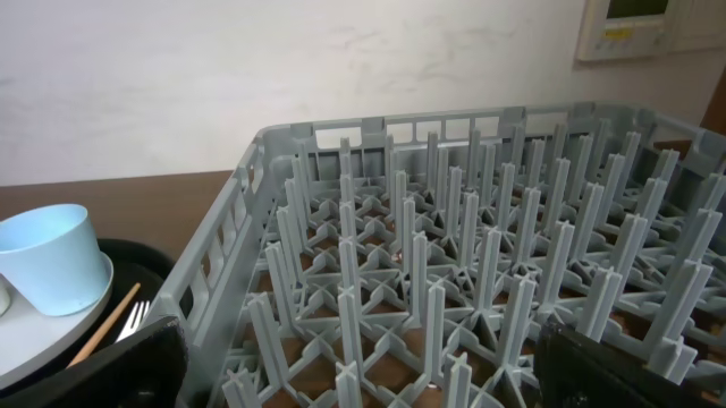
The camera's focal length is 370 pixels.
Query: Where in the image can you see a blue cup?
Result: [49, 272]
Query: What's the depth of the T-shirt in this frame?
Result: T-shirt not visible.
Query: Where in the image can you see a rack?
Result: [454, 261]
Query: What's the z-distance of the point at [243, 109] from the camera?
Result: Approximately 58.6 centimeters.
